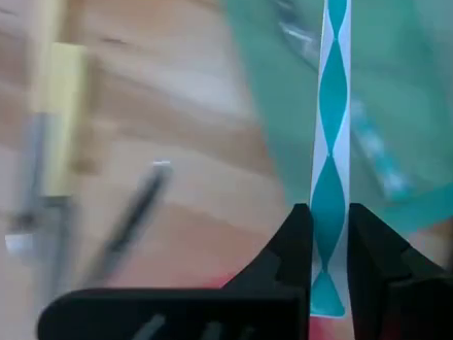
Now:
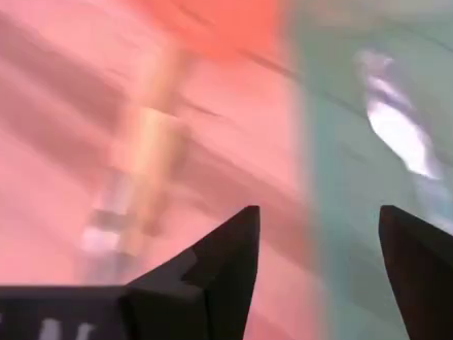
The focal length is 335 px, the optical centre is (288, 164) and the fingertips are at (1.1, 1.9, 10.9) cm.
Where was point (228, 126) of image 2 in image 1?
[142, 53]
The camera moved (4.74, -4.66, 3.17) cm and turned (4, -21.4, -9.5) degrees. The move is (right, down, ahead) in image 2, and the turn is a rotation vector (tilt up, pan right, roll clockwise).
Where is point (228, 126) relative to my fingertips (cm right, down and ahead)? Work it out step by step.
Same point in image 1: (142, 53)
Lens distortion: small
Corrected for the turn = (142, 53) rotated by (-4, 21.4, 9.5) degrees = (293, 75)
Parallax in x = 293 - 228 = 65 px
Pixels from centre = 293 - 288 = 5 px
Depth = (focal length × move right - pixels from centre × move ahead) / parallax = (335 × 4.74 - 5 × 3.17) / 65 = (1587.9 - 15.85) / 65 = 1572.05 / 65 = 24.2 cm
Right of the camera = (x - centre x) × depth / focal length = (228 - 288) × 24.2 / 335 = -4.3 cm
Down from the camera = (y - centre y) × depth / focal length = (126 - 164) × 24.2 / 335 = -2.7 cm
Offset = (right, down, depth) - fingertips = (-4.3, -2.7, 24.2) - (1.1, 1.9, 10.9) = (-5.4, -4.6, 13.3) cm
If I closed now, would that point be between the fingertips? no
